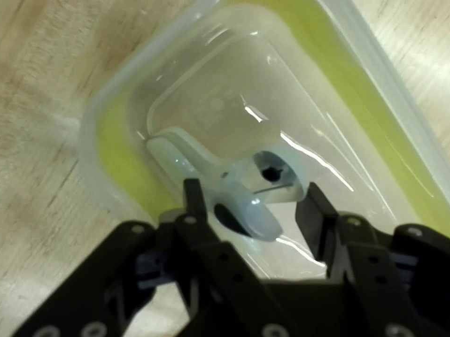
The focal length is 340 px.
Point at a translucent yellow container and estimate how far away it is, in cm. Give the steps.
Position in the image: (257, 103)
Endpoints: (80, 139), (433, 139)
Apparent size = 433 - 80 = 353 px
Physical size ≈ 22.1 cm
Distance from the camera = focal length × physical size / apparent size = 340 × 22.1 / 353 = 21.3 cm
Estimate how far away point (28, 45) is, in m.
0.175
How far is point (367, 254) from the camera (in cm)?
10.0
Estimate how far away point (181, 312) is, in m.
0.231
